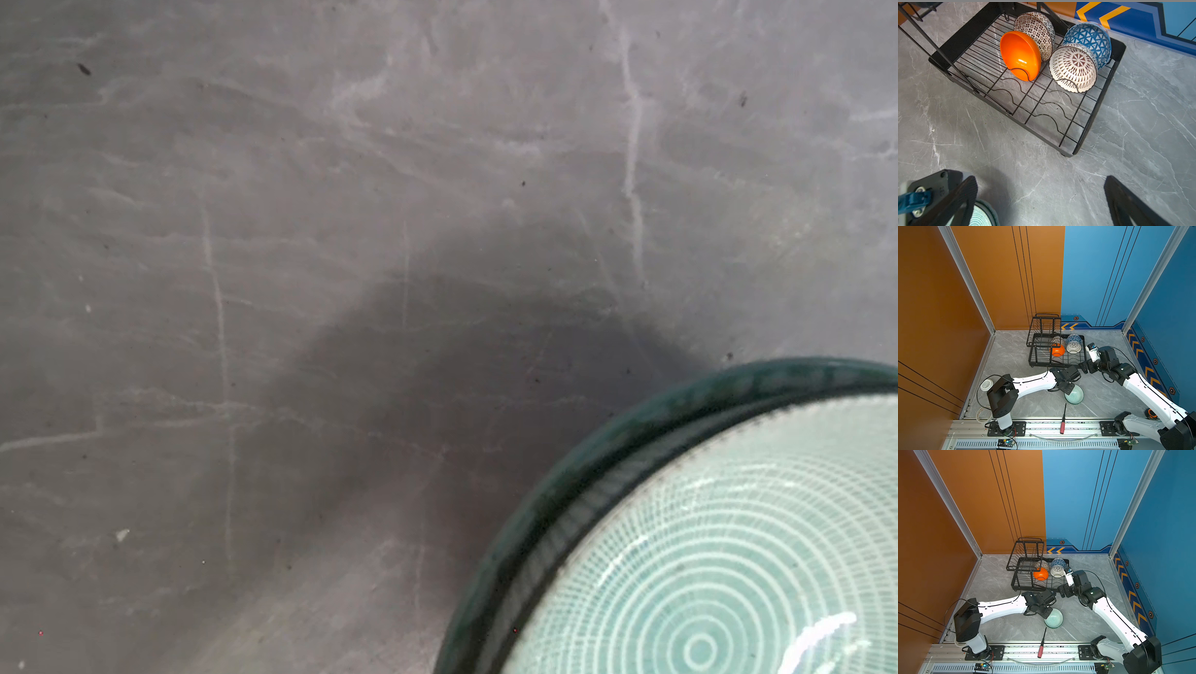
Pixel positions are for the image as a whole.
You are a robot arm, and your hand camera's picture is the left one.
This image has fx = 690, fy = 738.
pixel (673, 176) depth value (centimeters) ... 15.6
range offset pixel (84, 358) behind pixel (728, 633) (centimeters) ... 2.8
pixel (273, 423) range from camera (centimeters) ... 15.4
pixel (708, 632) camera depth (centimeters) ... 12.3
